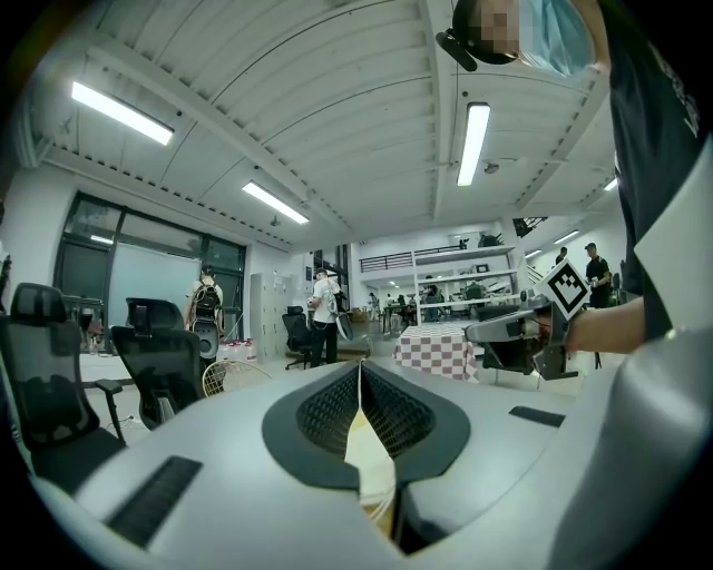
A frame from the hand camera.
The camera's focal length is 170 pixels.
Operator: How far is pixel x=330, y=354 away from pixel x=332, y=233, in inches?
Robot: approx 115.5 in
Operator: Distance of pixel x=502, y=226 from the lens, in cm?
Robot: 283.1 cm from the camera.
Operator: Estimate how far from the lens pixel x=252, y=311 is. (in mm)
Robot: 3213 mm.
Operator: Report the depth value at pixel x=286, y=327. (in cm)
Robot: Estimated at 292.3 cm.
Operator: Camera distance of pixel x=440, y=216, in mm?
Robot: I'd estimate 3355 mm.
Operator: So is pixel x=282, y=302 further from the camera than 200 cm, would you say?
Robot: Yes
